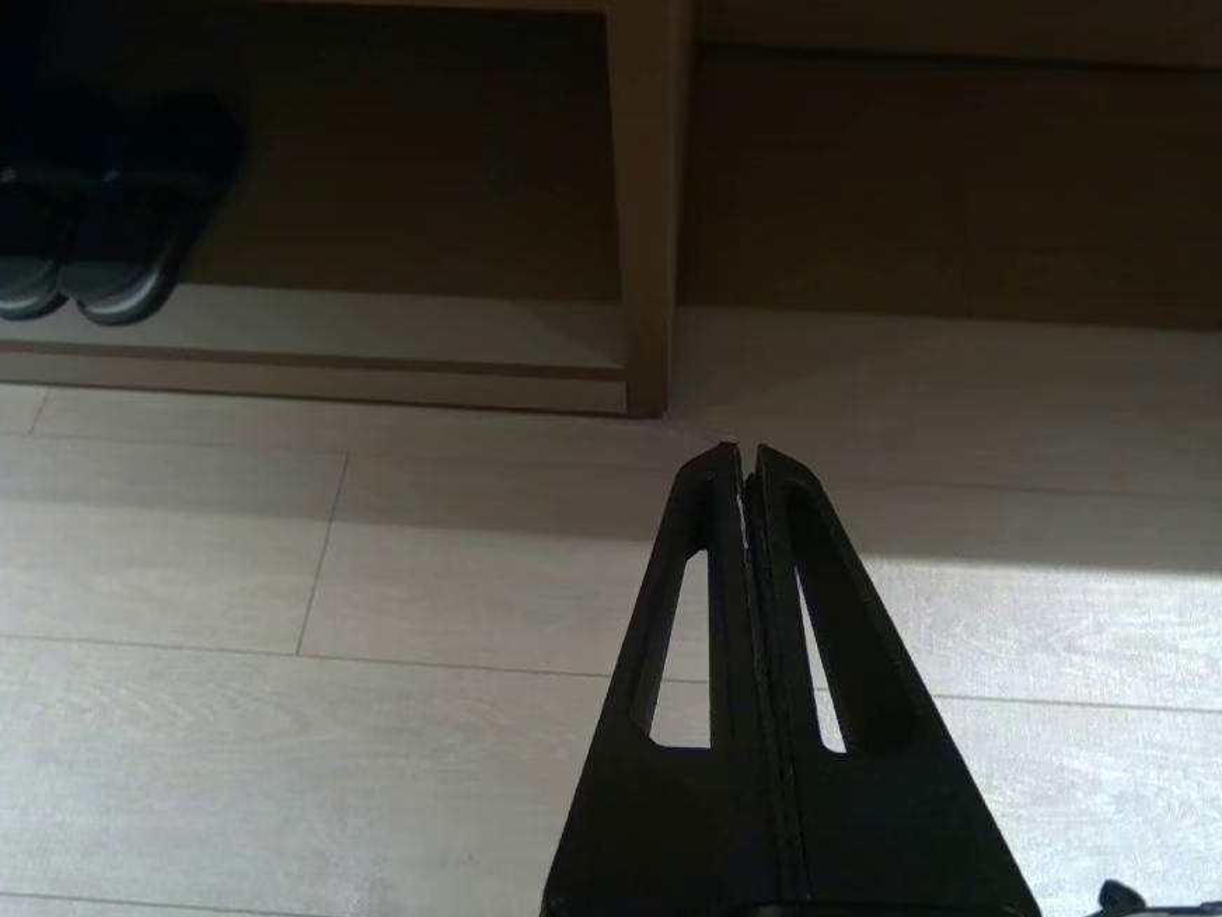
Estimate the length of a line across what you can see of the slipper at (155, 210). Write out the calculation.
True size ≈ 10.1 cm
Edge pixels: (102, 182), (198, 233)
Size in pixels = √((198 − 102)² + (233 − 182)²) = 109 px
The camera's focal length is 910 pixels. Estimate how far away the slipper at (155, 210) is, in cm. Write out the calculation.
Distance from the camera = focal length × true size ÷ size in pixels = 910 × 10.1 ÷ 109 = 84.3 cm
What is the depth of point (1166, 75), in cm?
109.5
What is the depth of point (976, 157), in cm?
103.3
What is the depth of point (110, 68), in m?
1.000
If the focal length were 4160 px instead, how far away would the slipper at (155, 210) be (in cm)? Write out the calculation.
Distance from the camera = focal length × true size ÷ size in pixels = 4160 × 10.1 ÷ 109 = 385.5 cm
